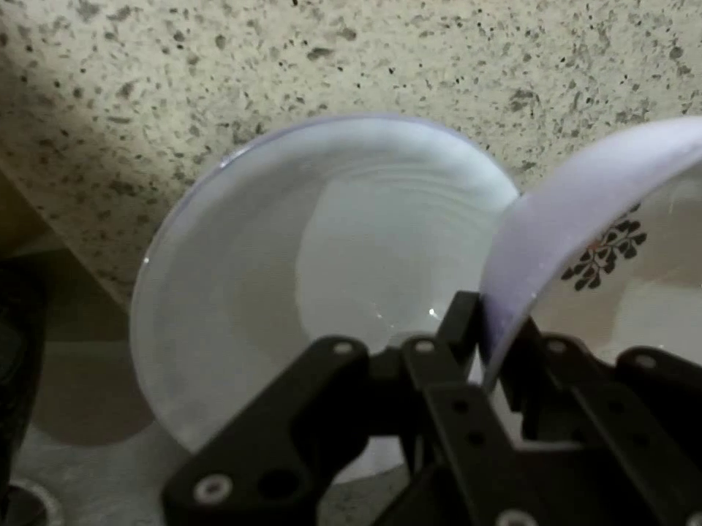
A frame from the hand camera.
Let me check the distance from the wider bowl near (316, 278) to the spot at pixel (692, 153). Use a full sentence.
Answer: The vector from the wider bowl near (316, 278) to the spot at pixel (692, 153) has a length of 18.0 centimeters.
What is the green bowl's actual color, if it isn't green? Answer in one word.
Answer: White
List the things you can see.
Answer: Two bowls, a black gripper and a speckled countertop are in view.
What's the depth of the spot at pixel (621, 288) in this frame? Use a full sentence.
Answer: The spot at pixel (621, 288) is at a depth of 19.0 centimeters.
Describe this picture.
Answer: A black gripper holds a pale bowl with a dark leafy design inside, next to another bowl on a speckled counter.
